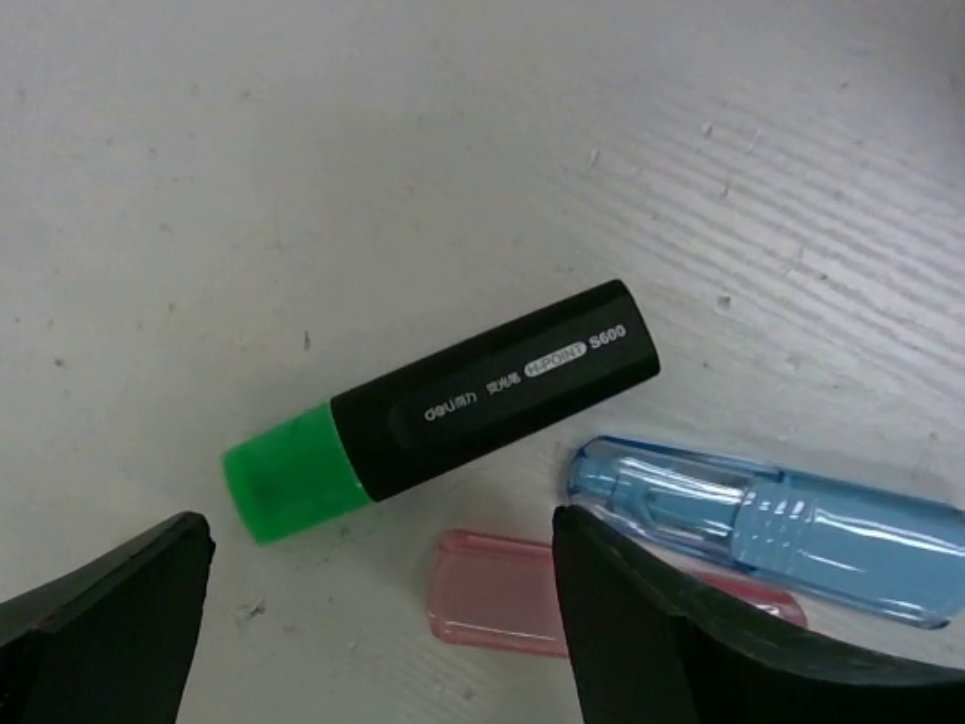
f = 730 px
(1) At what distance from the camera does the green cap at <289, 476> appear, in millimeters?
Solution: 171 mm
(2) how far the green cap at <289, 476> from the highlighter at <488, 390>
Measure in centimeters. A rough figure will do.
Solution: 5 cm
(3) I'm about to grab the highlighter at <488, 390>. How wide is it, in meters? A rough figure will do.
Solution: 0.03 m
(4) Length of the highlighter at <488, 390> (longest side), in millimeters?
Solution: 104 mm
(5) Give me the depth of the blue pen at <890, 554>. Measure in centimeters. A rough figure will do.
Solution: 15 cm
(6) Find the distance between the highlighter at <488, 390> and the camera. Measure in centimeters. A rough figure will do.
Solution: 17 cm
